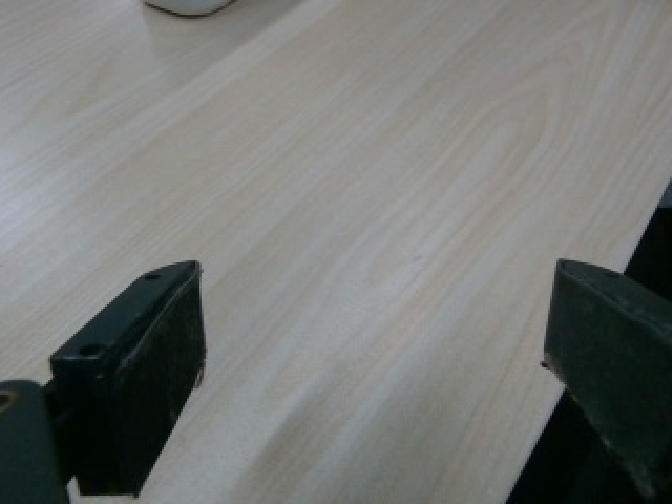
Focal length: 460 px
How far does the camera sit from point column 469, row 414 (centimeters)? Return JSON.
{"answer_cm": 12.9}
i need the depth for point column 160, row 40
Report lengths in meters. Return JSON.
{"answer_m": 0.256}
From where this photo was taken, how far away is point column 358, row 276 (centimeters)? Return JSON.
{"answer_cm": 15.8}
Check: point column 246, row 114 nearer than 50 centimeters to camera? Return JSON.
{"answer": true}
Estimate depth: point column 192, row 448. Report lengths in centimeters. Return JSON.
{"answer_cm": 12.9}
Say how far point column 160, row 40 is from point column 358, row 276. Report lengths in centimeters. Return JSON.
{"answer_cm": 19.3}
